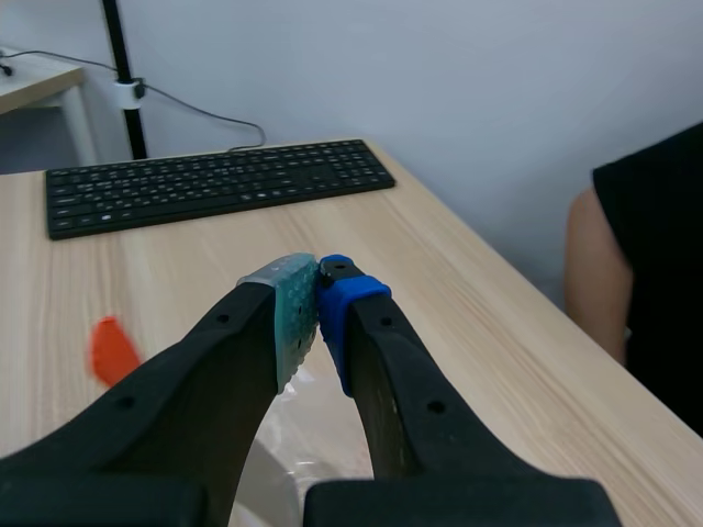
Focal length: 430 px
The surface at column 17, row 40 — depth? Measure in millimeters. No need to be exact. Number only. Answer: 734
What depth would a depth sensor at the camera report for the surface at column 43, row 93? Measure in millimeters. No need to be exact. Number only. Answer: 696
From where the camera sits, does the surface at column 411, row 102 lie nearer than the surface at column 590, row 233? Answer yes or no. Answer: No.
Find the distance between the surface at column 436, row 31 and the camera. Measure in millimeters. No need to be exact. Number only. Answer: 596
